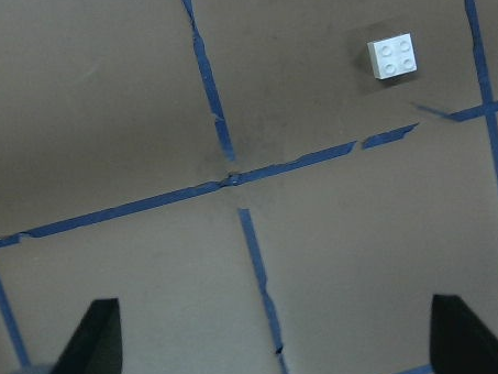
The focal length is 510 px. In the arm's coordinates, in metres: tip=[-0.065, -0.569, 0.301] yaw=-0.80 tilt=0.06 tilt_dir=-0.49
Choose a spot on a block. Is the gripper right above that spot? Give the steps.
Block: at (393, 58)
Going straight down, the gripper lands at: (231, 158)
Error right in the image ~ 0.139 m
Error up in the image ~ 0.085 m
Image right, in the arm's axes = (cos(yaw), sin(yaw)) = (cos(-0.80), sin(-0.80)) = (0.697, -0.717)
Image up, in the arm's axes = (-sin(yaw), cos(yaw)) = (0.717, 0.697)
Move = error right * image right + error up * image up = 0.139 * (0.697, -0.717) + 0.085 * (0.717, 0.697) = (0.158, -0.040) m
New position = tip + move = (-0.065, -0.569) + (0.158, -0.040) = (0.093, -0.609) m
Length of the move = sqrt(0.158**2 + (-0.040)**2) = 0.163 m
Lined up (within 0.02 m)? 0.163 >= 0.02, so no
